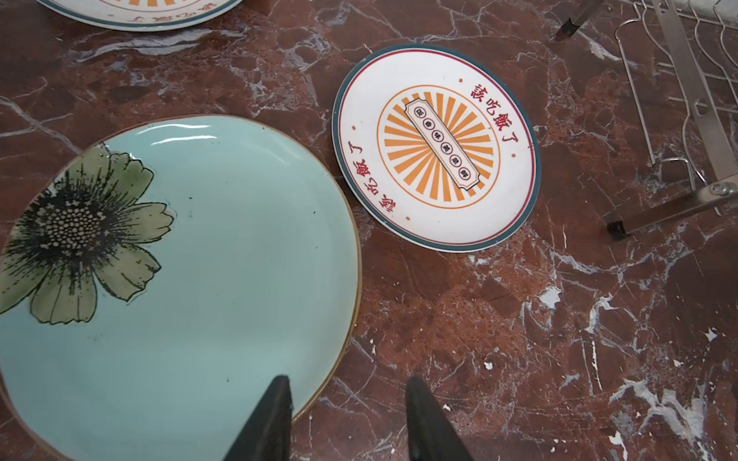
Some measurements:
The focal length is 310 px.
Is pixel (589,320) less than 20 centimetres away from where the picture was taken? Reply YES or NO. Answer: NO
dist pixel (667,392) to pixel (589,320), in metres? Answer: Approximately 0.078 metres
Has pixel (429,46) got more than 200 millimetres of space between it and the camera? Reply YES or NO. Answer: YES
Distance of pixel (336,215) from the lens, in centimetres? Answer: Approximately 21.0 centimetres
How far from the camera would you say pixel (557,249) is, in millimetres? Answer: Approximately 274 millimetres
